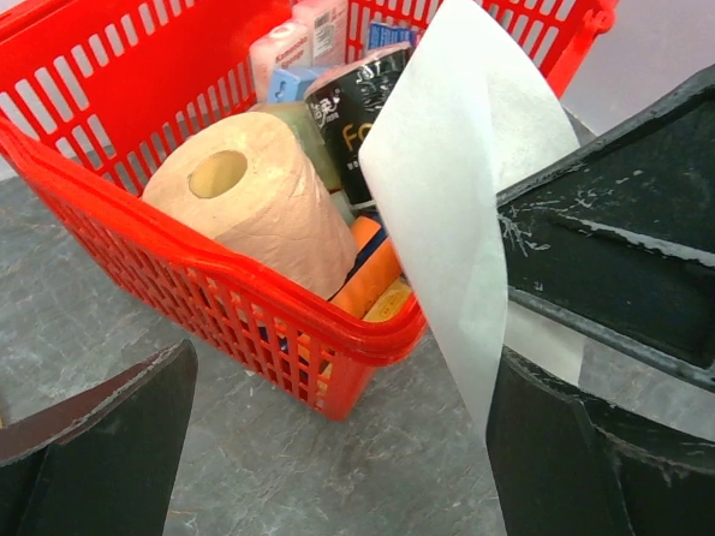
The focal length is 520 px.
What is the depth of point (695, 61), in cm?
56.9
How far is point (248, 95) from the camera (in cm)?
54.7
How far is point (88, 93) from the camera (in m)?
0.379
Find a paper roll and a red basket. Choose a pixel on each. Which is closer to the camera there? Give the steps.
Paper roll: at (236, 184), depth: about 33.2 cm
Red basket: at (83, 82), depth: about 37.1 cm
Depths: 33.2 < 37.1
Closer to the camera: paper roll
